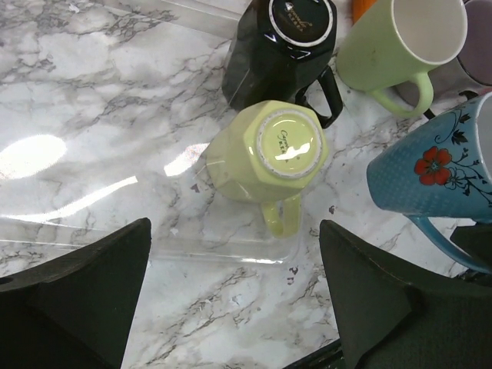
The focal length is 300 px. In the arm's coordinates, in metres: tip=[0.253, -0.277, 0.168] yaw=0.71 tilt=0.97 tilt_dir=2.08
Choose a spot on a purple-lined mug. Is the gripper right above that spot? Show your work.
Purple-lined mug: at (465, 73)
Spot straight below the gripper: (197, 217)
Error right in the picture ≈ 0.240 m
Error up in the picture ≈ 0.138 m
Picture right, in the arm's axes = (cos(yaw), sin(yaw)) = (cos(0.71), sin(0.71)) = (0.758, 0.652)
Picture up, in the arm's axes = (-sin(yaw), cos(yaw)) = (-0.652, 0.758)
Move = error right × picture right + error up × picture up = 0.240 × (0.758, 0.652) + 0.138 × (-0.652, 0.758) = (0.092, 0.261) m
Goal = tip + move = (0.253, -0.277) + (0.092, 0.261) = (0.345, -0.016) m
Distance to move = √(0.092² + 0.261²) = 0.277 m
Lined up (within 0.02 m)? 0.277 ≥ 0.02, so no
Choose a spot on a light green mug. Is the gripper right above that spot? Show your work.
Light green mug: at (388, 61)
Spot straight below the gripper: (197, 217)
Error right in the picture ≈ 0.158 m
Error up in the picture ≈ 0.141 m
Picture right, in the arm's axes = (cos(yaw), sin(yaw)) = (cos(0.71), sin(0.71)) = (0.758, 0.652)
Picture up, in the arm's axes = (-sin(yaw), cos(yaw)) = (-0.652, 0.758)
Move = error right × picture right + error up × picture up = 0.158 × (0.758, 0.652) + 0.141 × (-0.652, 0.758) = (0.028, 0.210) m
Goal = tip + move = (0.253, -0.277) + (0.028, 0.210) = (0.281, -0.067) m
Distance to move = √(0.028² + 0.210²) = 0.212 m
Lined up (within 0.02 m)? 0.212 ≥ 0.02, so no
